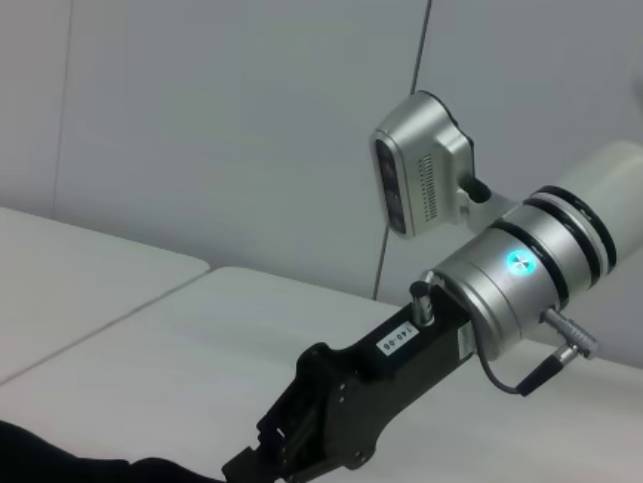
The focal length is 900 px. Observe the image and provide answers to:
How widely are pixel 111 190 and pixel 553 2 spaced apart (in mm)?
491

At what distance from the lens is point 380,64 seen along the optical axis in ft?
2.905

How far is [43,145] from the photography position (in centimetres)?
98.7

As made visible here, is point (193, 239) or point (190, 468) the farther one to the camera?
point (193, 239)

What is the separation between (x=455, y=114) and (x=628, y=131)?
0.508 ft

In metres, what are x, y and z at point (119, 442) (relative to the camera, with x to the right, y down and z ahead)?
(-0.124, 0.123, 0.553)

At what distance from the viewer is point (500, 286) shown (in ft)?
1.591

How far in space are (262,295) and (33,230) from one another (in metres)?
0.261

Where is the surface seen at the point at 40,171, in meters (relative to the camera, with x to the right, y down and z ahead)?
(-0.315, -0.079, 0.994)

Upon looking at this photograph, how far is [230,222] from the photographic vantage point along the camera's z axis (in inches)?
37.66

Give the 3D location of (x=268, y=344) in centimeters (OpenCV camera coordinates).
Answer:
(-4.3, 8.5, 74.6)

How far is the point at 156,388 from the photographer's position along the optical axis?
633 mm

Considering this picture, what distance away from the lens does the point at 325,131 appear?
0.912 metres

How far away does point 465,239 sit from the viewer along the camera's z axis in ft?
2.953

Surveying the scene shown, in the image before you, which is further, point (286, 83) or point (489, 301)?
point (286, 83)

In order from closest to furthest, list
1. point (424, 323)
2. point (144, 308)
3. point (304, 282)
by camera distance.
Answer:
point (424, 323)
point (144, 308)
point (304, 282)

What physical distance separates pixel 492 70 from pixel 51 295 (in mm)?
456

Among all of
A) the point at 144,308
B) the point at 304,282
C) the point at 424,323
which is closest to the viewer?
the point at 424,323

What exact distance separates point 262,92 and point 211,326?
276mm

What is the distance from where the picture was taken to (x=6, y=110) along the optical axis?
986 mm

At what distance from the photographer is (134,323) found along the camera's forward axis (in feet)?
2.432

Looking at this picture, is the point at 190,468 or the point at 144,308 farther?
the point at 144,308

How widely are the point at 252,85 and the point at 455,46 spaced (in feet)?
0.677
